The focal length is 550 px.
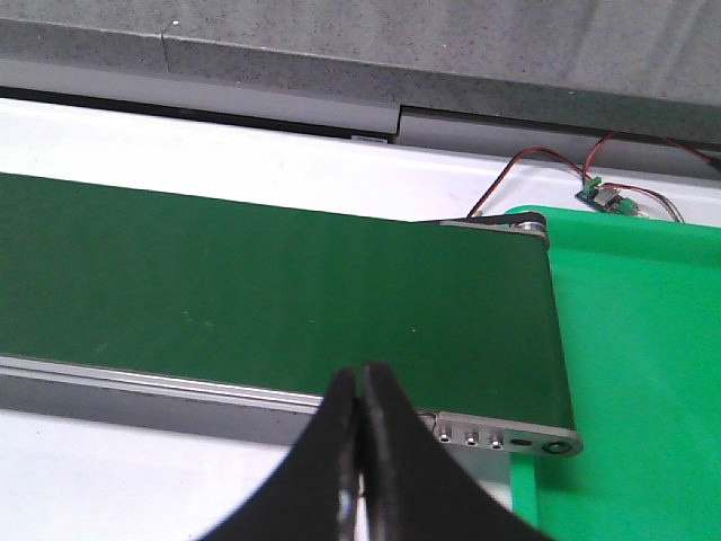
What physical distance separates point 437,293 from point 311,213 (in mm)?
110

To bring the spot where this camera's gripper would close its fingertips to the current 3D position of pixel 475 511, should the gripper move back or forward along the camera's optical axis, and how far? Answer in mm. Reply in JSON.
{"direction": "back", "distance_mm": 52}

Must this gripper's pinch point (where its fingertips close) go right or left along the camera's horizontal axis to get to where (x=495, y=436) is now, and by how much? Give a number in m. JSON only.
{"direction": "right", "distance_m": 0.073}

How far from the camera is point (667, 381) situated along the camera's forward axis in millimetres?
399

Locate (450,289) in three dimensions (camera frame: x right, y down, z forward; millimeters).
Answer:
(61, 21, 364)

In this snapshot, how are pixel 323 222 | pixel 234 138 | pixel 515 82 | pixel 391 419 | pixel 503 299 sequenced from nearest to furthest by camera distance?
1. pixel 391 419
2. pixel 503 299
3. pixel 323 222
4. pixel 515 82
5. pixel 234 138

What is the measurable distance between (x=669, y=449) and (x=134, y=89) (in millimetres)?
560

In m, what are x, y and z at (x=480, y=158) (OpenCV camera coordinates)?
(0.127, -0.101, 0.569)

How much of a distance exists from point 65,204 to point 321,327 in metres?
0.205

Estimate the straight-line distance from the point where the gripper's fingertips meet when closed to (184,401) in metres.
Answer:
0.232

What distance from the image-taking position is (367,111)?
1.838 ft

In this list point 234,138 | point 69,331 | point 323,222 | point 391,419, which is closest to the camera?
point 391,419

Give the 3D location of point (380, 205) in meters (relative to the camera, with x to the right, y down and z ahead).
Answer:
(0.022, -0.048, 0.512)

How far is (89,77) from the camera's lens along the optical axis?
56.1cm

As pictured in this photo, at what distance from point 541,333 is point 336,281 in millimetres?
132

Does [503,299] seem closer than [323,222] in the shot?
Yes

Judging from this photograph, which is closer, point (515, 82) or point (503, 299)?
point (503, 299)

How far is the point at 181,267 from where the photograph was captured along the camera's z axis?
36.1 centimetres

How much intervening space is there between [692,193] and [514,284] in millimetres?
301

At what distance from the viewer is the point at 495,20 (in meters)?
0.573

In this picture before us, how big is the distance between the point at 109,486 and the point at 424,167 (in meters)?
0.381

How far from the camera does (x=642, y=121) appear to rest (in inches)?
19.95

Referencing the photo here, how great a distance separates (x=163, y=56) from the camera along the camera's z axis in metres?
0.519

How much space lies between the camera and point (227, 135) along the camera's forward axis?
567 millimetres

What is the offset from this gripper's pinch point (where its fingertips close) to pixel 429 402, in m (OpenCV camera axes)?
(0.037, 0.049, 0.192)

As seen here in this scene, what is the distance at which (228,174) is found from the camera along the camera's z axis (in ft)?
1.729
